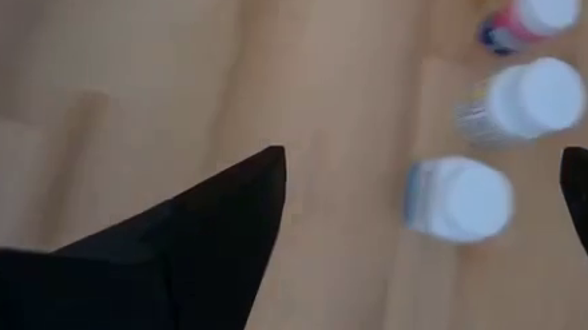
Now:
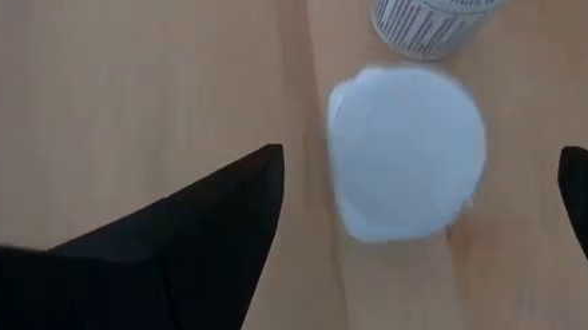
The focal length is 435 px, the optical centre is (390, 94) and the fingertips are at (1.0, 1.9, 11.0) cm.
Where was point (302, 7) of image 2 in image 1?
[417, 96]
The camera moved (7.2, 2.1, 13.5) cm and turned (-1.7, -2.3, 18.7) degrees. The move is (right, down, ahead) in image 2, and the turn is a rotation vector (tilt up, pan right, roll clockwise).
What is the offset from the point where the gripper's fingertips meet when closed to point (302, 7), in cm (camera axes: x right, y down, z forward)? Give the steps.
Match in image 1: (417, 96)
Lens distortion: small
Corrected for the turn = (417, 96) rotated by (1.7, 2.3, -18.7) degrees = (431, 72)
Parallax in x = 431 − 302 = 129 px
Pixels from centre = 431 − 390 = 41 px
Depth = (focal length × move right − pixels from centre × move ahead) / parallax = (435 × 7.2 − 41 × 13.5) / 129 = (3132 − 553.5) / 129 = 2578.5 / 129 = 20.0 cm
Right of the camera = (x − centre x) × depth / focal length = (302 − 390) × 20.0 / 435 = -4.0 cm
Down from the camera = (y − centre y) × depth / focal length = (7 − 94) × 20.0 / 435 = -4.0 cm
From the fingertips = (right, down, depth) − fingertips = (-4.0, -4.0, 20.0) − (1.0, 1.9, 11.0) = (-5.0, -5.9, 9.0) cm
Between the fingers? no
